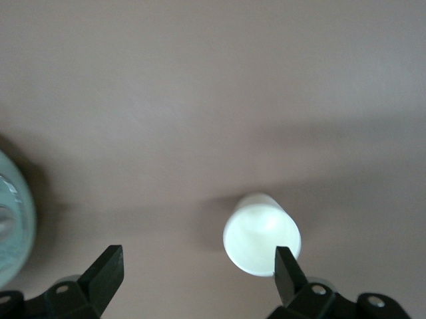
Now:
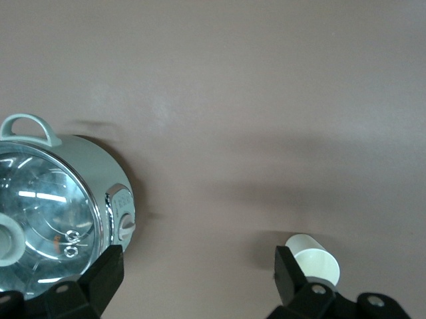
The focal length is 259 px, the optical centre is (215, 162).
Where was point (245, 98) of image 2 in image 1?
[137, 23]
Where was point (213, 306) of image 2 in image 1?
[165, 309]
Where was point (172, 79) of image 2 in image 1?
[37, 20]
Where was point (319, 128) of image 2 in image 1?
[244, 41]
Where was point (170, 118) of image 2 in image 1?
[50, 74]
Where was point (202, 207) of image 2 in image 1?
[118, 182]
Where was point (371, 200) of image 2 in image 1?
[340, 127]
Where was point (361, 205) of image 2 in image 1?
[328, 137]
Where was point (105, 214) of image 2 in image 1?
out of view
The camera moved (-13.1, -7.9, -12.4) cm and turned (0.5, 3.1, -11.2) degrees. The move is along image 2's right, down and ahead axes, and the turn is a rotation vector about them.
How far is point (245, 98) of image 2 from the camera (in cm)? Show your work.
In image 1: (137, 23)
Lens distortion: small
Without the rotation = (137, 23) rotated by (-0.5, -3.1, 11.2) degrees = (151, 10)
Parallax in x = 151 - 245 = -94 px
Pixels from centre = 151 - 215 = -64 px
Depth = (focal length · move right - pixels from centre · move ahead) / parallax = (259 · (-13.1) - (-64) · (-12.4)) / (-94) = (-3392.9 - 793.6) / (-94) = -4186.5 / (-94) = 44.5 cm
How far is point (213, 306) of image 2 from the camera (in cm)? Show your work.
In image 1: (165, 309)
Lens distortion: small
Without the rotation = (165, 309) rotated by (-0.5, -3.1, 11.2) degrees = (122, 300)
Parallax in x = 122 - 213 = -91 px
Pixels from centre = 122 - 215 = -93 px
Depth = (focal length · move right - pixels from centre · move ahead) / parallax = (259 · (-13.1) - (-93) · (-12.4)) / (-91) = (-3392.9 - 1153.2) / (-91) = -4546.1 / (-91) = 50.0 cm
